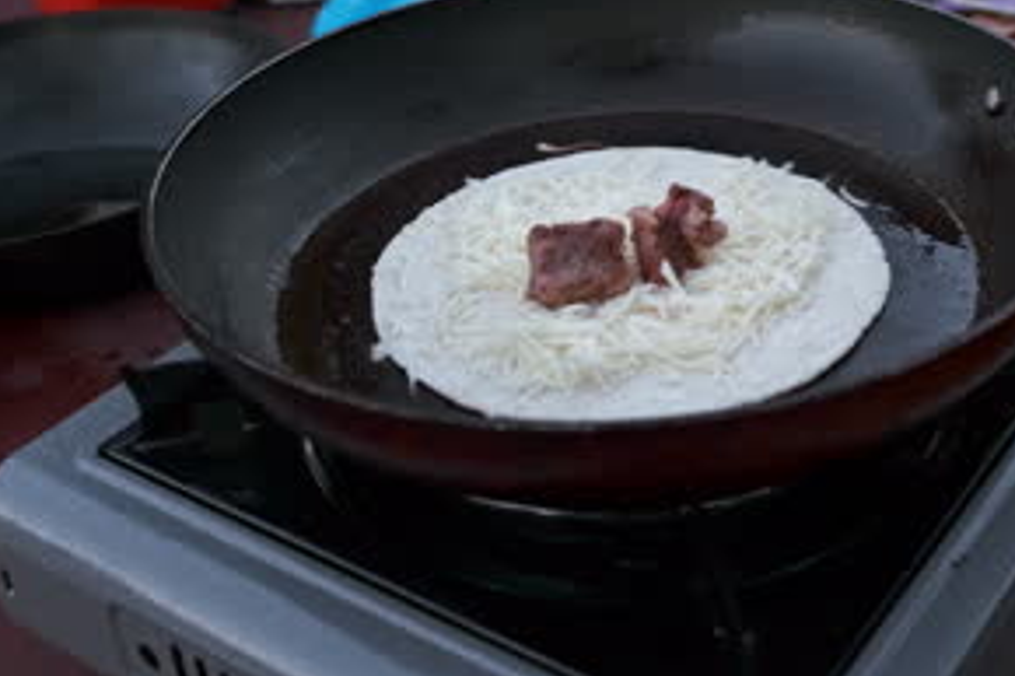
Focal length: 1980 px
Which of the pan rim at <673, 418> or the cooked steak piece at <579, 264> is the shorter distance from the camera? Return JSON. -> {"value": "pan rim"}
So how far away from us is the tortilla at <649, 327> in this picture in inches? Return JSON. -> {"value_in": 26.2}
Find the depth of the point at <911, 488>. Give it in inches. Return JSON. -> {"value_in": 23.2}
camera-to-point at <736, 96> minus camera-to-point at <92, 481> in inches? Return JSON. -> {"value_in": 6.7}
